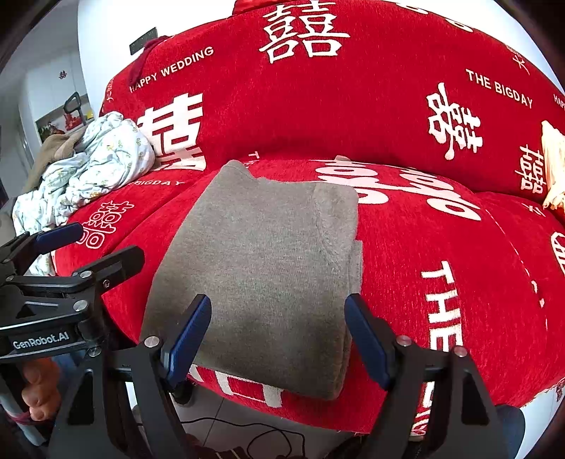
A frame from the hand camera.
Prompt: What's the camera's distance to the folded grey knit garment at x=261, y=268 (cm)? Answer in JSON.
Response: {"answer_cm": 19.2}

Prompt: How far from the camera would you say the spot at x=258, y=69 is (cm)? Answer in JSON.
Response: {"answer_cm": 47.4}

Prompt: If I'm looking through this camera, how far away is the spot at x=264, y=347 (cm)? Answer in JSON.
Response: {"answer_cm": 15.7}

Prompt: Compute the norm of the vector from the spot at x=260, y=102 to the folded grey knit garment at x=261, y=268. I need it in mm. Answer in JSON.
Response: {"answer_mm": 508}

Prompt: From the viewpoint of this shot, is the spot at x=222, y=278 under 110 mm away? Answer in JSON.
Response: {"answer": false}

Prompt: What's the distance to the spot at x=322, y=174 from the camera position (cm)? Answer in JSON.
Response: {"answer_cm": 44.4}

